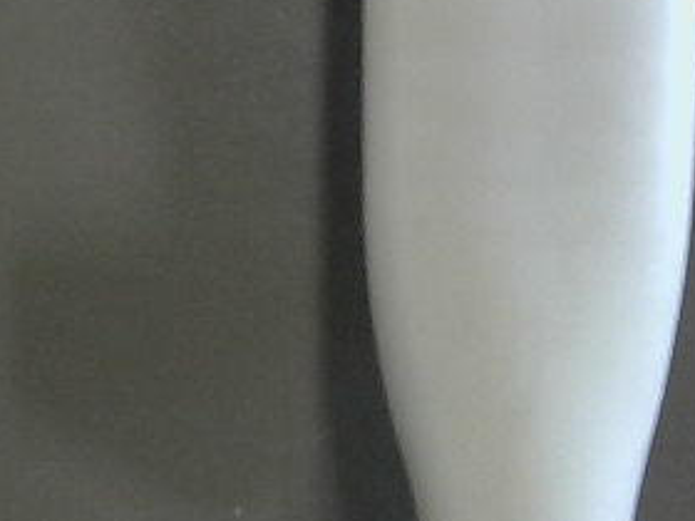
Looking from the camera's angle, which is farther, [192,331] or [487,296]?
[192,331]

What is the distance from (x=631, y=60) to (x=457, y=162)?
0.028 meters

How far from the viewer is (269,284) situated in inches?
7.88

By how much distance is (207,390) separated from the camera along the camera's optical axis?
0.668 feet

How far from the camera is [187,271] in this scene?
20.0cm

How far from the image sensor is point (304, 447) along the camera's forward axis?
0.204 meters

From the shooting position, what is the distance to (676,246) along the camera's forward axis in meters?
0.161

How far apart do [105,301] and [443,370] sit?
0.229 feet

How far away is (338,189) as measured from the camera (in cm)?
19.7

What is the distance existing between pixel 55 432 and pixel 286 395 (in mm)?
41

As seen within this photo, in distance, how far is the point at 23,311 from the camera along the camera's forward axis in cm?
20.3

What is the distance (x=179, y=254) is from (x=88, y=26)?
0.042 meters

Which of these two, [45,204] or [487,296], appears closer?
[487,296]

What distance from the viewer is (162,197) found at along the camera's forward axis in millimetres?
198

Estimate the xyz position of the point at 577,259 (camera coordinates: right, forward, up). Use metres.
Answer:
(0.031, 0.155, 0.000)

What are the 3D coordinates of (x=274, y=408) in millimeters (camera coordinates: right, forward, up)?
(-13, 204, -26)

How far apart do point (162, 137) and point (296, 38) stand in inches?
1.12

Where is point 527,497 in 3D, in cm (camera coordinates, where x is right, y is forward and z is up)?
(2.4, 15.6, -3.2)

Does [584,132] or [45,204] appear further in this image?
[45,204]

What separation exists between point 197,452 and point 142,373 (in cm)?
1.7

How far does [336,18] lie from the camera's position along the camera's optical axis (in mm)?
192
